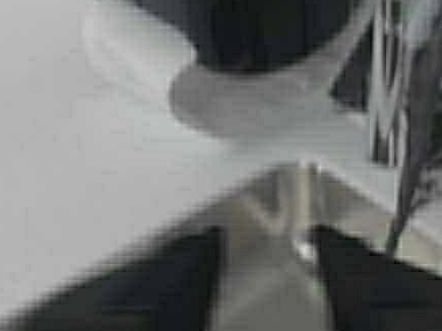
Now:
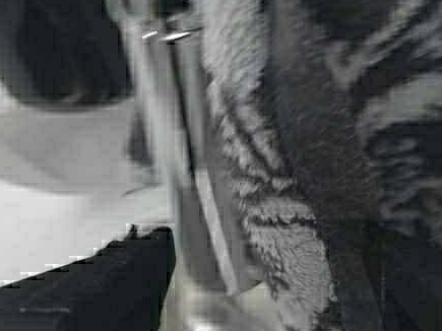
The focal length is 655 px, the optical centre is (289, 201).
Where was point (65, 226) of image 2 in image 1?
[228, 157]
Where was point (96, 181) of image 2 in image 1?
[248, 128]
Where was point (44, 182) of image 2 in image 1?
[212, 125]
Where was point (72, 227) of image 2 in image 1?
[233, 158]
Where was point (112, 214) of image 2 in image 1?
[262, 151]
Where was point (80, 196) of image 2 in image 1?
[237, 137]
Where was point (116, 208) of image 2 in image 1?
[264, 148]
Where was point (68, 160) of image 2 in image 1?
[229, 111]
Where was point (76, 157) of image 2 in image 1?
[235, 110]
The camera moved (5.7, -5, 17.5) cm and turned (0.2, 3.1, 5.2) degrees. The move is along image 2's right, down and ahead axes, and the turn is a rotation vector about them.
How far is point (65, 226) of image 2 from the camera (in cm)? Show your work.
Match in image 1: (228, 157)
Lens distortion: small
Corrected for the turn = (228, 157) rotated by (-0.2, -3.1, -5.2) degrees = (188, 166)
Shift in x = 188 − 65 = 123 px
Pixels from centre = 188 − 289 = -101 px
Depth = (focal length × move right − pixels from centre × move ahead) ÷ shift = (655 × 5.7 − (-101) × 17.5) ÷ 123 = (3733.5 − (-1767.5)) ÷ 123 = 5501 ÷ 123 = 44.7 cm
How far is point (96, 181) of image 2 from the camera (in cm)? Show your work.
Match in image 1: (248, 128)
Lens distortion: small
Corrected for the turn = (248, 128) rotated by (-0.2, -3.1, -5.2) degrees = (206, 136)
Shift in x = 206 − 96 = 110 px
Pixels from centre = 206 − 289 = -83 px
Depth = (focal length × move right − pixels from centre × move ahead) ÷ shift = (655 × 5.7 − (-83) × 17.5) ÷ 110 = (3733.5 − (-1452.5)) ÷ 110 = 5186 ÷ 110 = 47.1 cm
